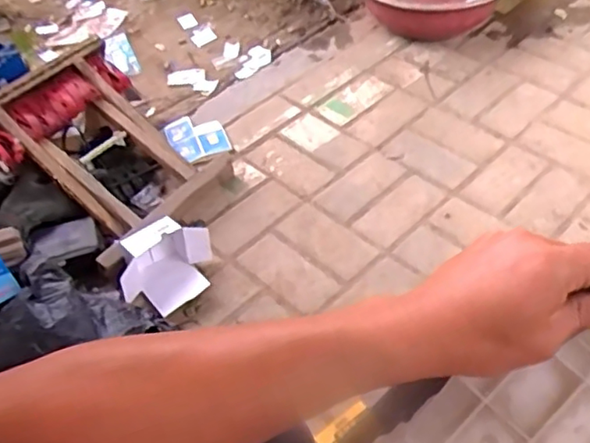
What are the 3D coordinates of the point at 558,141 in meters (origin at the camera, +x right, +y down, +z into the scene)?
(0.526, -0.158, 1.184)

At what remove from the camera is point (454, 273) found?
328 mm

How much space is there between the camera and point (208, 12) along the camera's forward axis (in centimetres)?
170.0

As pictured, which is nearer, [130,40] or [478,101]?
[478,101]

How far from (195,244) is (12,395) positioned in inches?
29.65

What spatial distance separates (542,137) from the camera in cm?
120.0

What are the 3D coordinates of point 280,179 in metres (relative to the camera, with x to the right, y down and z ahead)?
(-0.027, -0.082, 1.197)

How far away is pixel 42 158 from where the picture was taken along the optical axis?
1.092m

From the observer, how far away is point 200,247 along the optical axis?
1054 millimetres

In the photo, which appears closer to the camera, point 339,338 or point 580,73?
point 339,338

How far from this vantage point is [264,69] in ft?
4.807

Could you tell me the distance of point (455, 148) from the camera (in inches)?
47.70

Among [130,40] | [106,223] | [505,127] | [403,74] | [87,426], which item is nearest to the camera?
[87,426]

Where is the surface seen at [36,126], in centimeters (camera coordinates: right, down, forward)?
(-46.7, -17.0, 113.5)

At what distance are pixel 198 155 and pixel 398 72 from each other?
1.656 ft

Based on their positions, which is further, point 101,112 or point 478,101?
point 478,101

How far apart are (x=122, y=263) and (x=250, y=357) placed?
754 mm

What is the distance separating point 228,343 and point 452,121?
1045mm

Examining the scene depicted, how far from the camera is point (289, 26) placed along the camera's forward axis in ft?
5.297

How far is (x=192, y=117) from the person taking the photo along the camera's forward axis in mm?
1351

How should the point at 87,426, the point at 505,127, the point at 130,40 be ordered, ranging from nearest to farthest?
1. the point at 87,426
2. the point at 505,127
3. the point at 130,40

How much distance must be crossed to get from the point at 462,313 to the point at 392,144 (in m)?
0.956

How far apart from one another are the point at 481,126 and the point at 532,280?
39.88 inches
